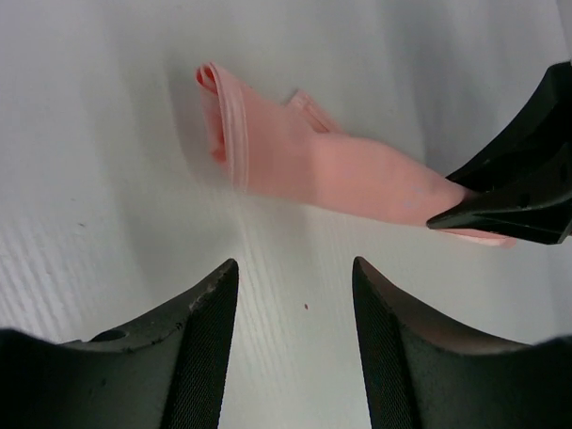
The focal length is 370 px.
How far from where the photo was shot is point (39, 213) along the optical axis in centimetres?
17.3

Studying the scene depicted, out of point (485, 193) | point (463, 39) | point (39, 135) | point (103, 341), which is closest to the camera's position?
point (103, 341)

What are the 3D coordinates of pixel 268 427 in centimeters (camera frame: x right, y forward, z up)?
(-1.1, 22.6, -13.2)

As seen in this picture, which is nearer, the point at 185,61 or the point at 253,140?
the point at 253,140

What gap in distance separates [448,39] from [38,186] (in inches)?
11.45

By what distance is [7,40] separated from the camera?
0.545 ft

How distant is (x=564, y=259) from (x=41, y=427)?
0.442m

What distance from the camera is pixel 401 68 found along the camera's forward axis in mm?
262

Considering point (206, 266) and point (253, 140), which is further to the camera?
point (206, 266)

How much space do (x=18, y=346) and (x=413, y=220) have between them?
239 millimetres

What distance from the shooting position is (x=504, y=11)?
0.308 meters

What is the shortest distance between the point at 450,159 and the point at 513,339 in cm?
18.1

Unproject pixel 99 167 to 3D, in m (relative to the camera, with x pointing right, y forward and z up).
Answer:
(-0.092, 0.183, 0.023)

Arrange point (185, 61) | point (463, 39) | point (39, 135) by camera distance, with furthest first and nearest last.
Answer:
point (463, 39) > point (185, 61) > point (39, 135)

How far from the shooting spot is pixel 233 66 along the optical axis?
21.0 cm

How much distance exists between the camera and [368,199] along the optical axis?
0.218m

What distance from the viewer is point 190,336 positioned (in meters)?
0.083

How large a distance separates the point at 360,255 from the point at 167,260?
0.127m

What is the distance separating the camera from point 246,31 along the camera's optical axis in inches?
8.36

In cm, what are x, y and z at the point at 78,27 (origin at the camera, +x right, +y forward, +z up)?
(-9.9, 17.7, 8.9)

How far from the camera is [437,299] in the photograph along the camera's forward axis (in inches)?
11.21

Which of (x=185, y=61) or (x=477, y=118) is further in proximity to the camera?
(x=477, y=118)

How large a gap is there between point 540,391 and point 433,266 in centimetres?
25.9
